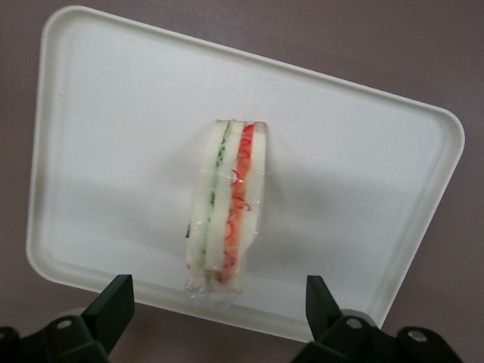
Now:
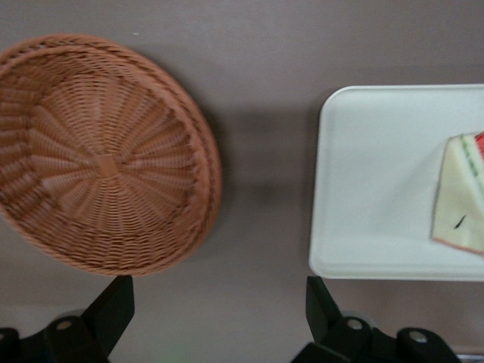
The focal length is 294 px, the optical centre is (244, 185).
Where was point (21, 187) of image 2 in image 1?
out of view
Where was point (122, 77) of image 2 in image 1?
out of view
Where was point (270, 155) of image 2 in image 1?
out of view
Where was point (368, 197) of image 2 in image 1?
[116, 178]
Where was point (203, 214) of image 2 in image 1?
out of view
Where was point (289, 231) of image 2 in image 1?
[10, 201]
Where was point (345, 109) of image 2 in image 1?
[89, 43]
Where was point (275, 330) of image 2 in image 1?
out of view
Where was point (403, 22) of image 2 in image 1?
out of view
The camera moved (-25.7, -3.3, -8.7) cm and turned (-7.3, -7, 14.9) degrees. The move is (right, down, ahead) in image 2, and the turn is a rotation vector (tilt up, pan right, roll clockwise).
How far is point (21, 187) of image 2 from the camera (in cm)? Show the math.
Match in image 1: out of view, so can't triangulate
Depth ~ 37.5 cm
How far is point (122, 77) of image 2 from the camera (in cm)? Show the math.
Match in image 1: out of view, so can't triangulate
Depth ~ 33.1 cm
